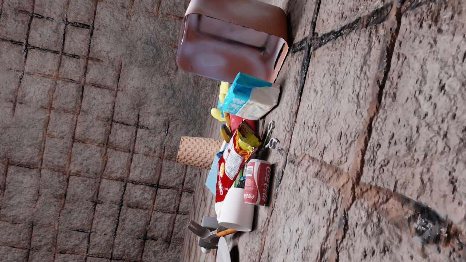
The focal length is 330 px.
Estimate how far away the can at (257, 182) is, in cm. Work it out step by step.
Opposite edges: (259, 159), (254, 204)
Real span ~ 10.1 cm
Apparent span = sqrt((259 - 254)**2 + (204 - 159)**2) = 45 px
Depth = focal length * real span / apparent span = 330 * 10.1 / 45 = 74.1 cm
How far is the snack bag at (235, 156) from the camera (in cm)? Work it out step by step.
Opposite edges: (259, 136), (215, 201)
Real span ~ 20.7 cm
Apparent span = sqrt((259 - 215)**2 + (201 - 136)**2) = 78 px
Depth = focal length * real span / apparent span = 330 * 20.7 / 78 = 87.6 cm
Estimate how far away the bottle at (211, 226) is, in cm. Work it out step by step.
Opposite edges: (211, 216), (206, 253)
Real span ~ 13.3 cm
Apparent span = sqrt((211 - 206)**2 + (253 - 216)**2) = 37 px
Depth = focal length * real span / apparent span = 330 * 13.3 / 37 = 118.6 cm
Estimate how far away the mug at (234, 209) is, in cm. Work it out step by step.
Opposite edges: (235, 187), (235, 230)
Real span ~ 10.7 cm
Apparent span = 230 - 187 = 43 px
Depth = focal length * real span / apparent span = 330 * 10.7 / 43 = 82.1 cm
